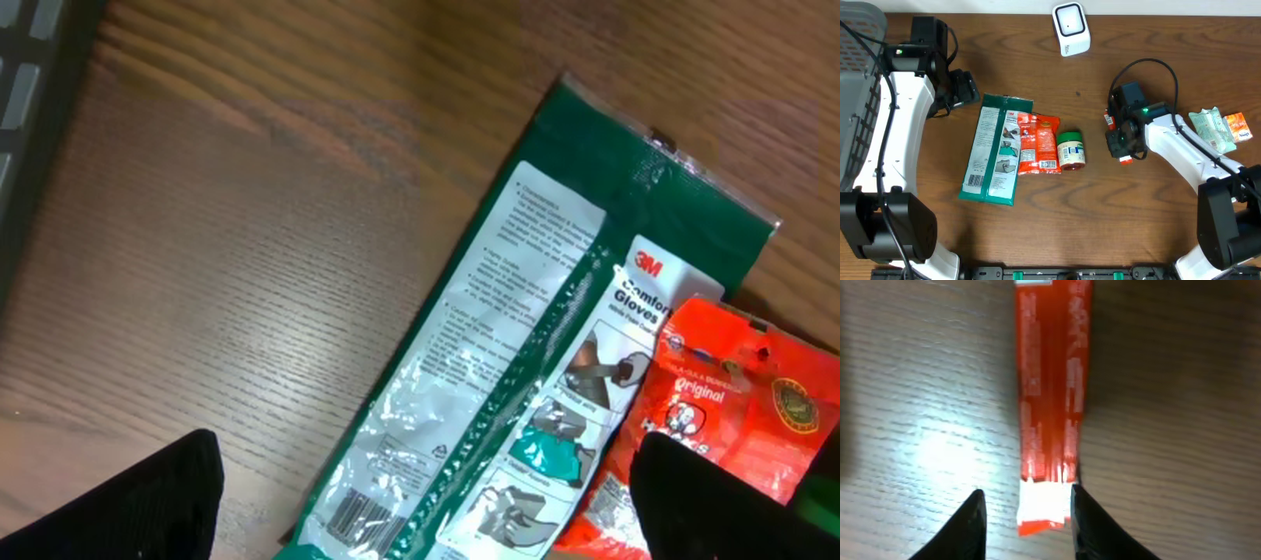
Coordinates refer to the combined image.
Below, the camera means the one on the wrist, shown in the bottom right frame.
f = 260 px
Prompt: How far ahead of the fingertips, along the gripper's axis, is the long red packet located at (1048, 390)?
Response: About 3.1 centimetres.

Prompt: If the end effector should aim straight at the long red packet located at (1048, 390), what in-plane move is needed?
Response: 1.1 centimetres to the right and 3.5 centimetres up.

